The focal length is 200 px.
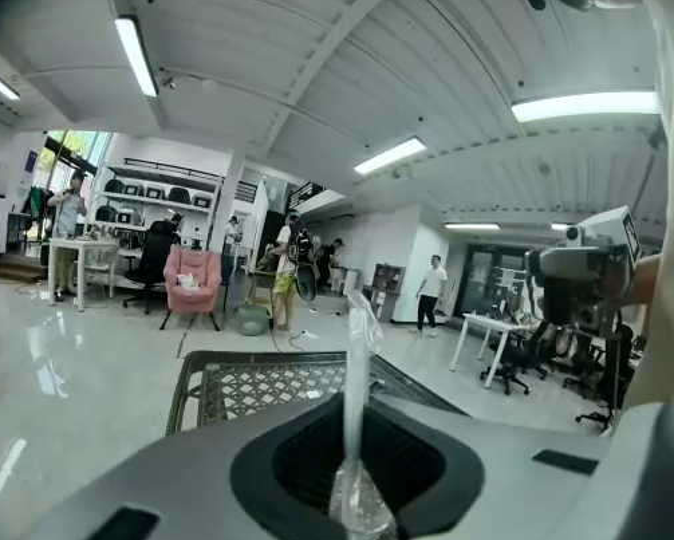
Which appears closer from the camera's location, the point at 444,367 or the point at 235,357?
the point at 235,357

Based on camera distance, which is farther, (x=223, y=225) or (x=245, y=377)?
(x=223, y=225)

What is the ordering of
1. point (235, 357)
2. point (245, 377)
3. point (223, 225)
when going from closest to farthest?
point (245, 377) < point (235, 357) < point (223, 225)

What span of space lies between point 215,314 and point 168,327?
82.1 cm

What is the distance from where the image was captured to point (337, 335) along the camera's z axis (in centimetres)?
283.9

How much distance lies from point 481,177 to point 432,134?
1193 millimetres

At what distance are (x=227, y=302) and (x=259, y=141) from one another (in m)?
2.923

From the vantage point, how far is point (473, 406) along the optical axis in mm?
1472

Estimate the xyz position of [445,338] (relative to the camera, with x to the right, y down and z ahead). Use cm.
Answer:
(239.5, 147.3, 391.5)

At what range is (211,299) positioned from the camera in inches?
80.84

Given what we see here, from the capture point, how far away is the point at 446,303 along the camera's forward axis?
557.4 centimetres

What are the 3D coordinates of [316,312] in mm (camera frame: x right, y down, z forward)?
(-409, 853, 3968)

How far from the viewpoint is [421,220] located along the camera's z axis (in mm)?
4401

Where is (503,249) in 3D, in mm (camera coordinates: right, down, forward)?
(4632, -701, 4683)

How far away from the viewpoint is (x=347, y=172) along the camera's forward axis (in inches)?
154.43

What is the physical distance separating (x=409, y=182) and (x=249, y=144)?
3023mm

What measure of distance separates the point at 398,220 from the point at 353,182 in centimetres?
142.2

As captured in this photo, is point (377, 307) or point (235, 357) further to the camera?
point (377, 307)

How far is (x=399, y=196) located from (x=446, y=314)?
3774mm

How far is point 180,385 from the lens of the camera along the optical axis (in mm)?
327

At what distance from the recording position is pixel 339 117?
2.394m

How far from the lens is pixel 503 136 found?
1730 mm

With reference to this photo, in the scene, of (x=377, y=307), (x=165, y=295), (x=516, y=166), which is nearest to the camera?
(x=516, y=166)
